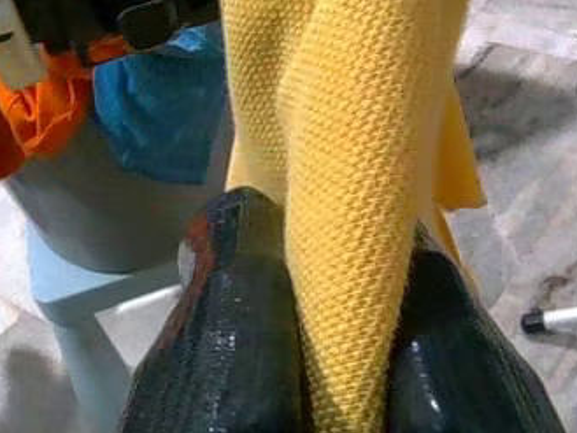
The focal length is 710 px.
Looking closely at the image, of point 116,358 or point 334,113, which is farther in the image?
point 116,358

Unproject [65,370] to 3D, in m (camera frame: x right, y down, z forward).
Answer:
(-0.320, 0.221, 1.011)

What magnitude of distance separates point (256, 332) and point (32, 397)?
102.5 centimetres

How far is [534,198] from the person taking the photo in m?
1.122

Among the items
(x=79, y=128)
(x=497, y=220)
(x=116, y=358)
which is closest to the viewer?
(x=79, y=128)

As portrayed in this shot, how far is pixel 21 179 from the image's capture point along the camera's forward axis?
0.650m

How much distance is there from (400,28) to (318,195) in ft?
0.058

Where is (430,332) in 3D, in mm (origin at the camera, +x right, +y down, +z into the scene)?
(12, 10, 64)

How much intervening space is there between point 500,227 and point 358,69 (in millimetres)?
1073

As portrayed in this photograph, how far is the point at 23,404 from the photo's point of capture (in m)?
0.985

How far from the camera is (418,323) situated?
0.213ft

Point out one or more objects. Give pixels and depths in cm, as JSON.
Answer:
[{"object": "shirt", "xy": [341, 51], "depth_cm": 6.9}]

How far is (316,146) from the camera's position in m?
0.069

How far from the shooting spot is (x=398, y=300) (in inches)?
2.58

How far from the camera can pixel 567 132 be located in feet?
3.970

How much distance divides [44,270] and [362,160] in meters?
0.789

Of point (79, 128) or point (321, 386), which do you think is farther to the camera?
point (79, 128)

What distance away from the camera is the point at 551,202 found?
3.656ft
